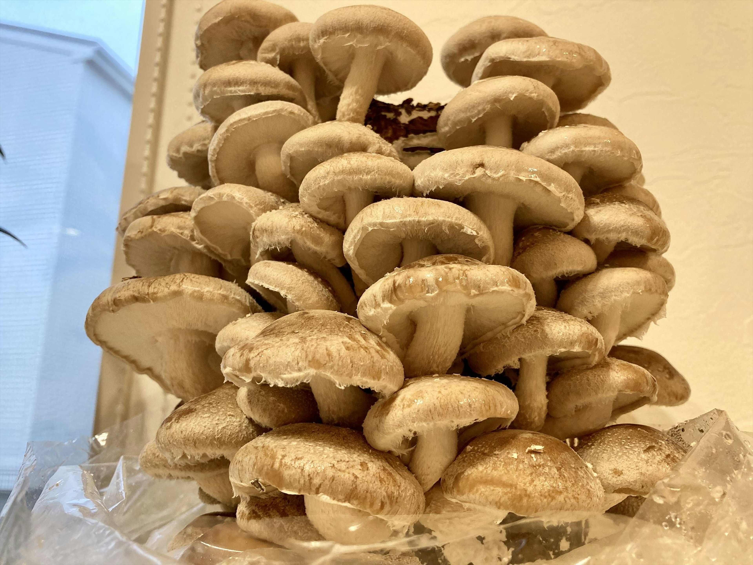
Q1. Is distance camera to the brown mushroom cap @ (168,328) smaller than 20cm?
[a] No
[b] Yes
A1. [a]

Q2. Is distance camera to the mushroom stem @ (345,522) smaller than 55cm?
[a] No
[b] Yes
A2. [b]

Q3. Is distance camera to the mushroom cap @ (328,470) smaller than 12cm?
[a] Yes
[b] No
A3. [b]

Q4. Is distance camera to pixel (84,399) smaller than 90cm?
[a] No
[b] Yes
A4. [b]

Q5. Is distance camera to pixel (318,81) smaller than 10cm?
[a] No
[b] Yes
A5. [a]

Q6. Is distance camera to pixel (592,226) smaller than 17cm?
[a] No
[b] Yes
A6. [a]

Q7. How far into the scene is pixel (38,466), counting from the camera?
[a] 54.4cm
[b] 98.2cm
[c] 30.1cm
[d] 177.3cm
A7. [c]

